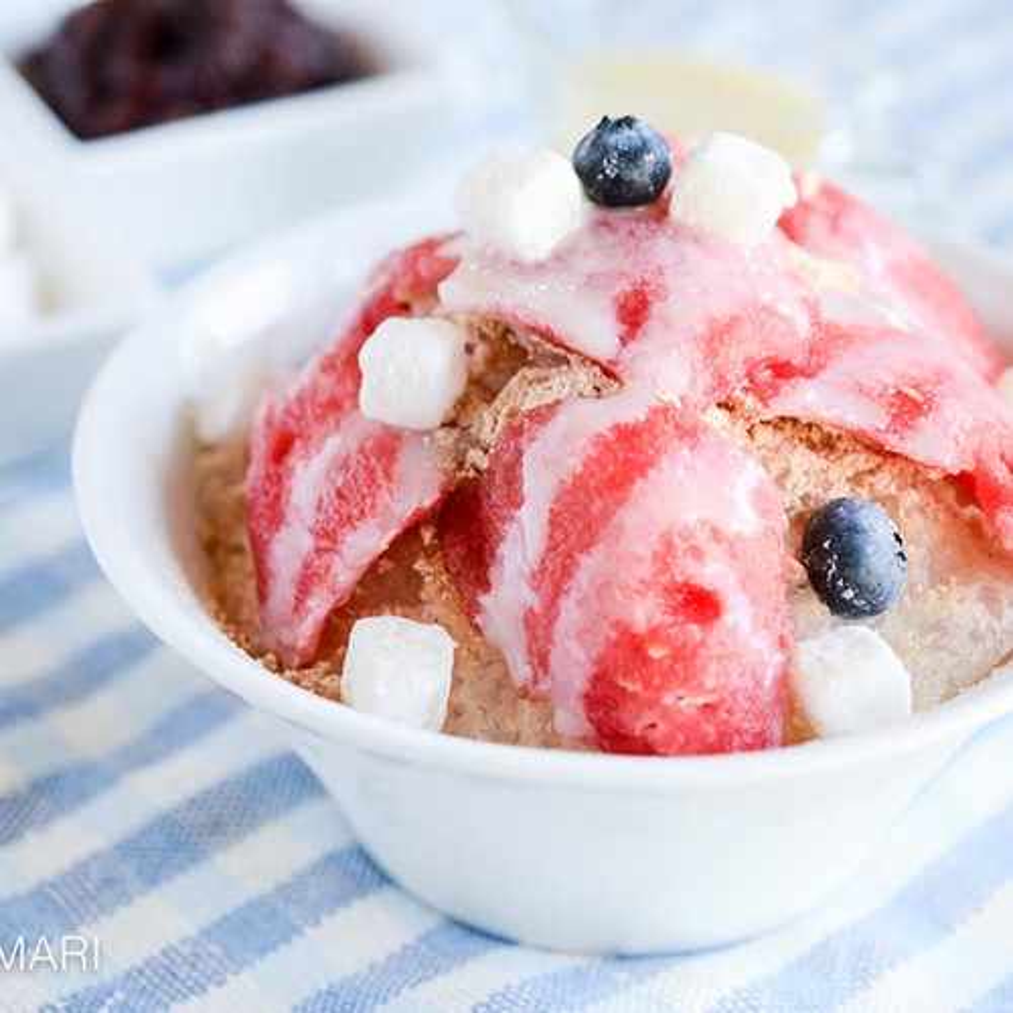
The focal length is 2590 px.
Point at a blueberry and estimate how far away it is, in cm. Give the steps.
Pixel: (853, 558)
Edges: (835, 501), (874, 614)
Apparent size = √((874 - 835)² + (614 - 501)²) = 120 px
Actual size ≈ 1.4 cm
Distance from the camera = focal length × actual size / apparent size = 2590 × 1.4 / 120 = 30.2 cm
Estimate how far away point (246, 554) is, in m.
0.330
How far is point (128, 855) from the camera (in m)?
0.328
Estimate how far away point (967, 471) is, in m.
0.301
